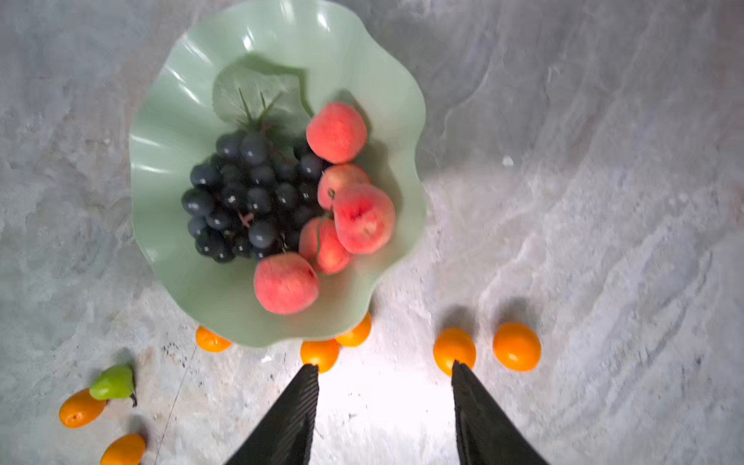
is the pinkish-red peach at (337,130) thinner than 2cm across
nope
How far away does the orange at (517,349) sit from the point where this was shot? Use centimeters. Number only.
18.4
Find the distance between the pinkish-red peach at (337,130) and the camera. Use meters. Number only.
0.181
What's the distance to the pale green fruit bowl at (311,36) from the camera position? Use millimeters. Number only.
184
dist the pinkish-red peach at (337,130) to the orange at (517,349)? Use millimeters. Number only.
191
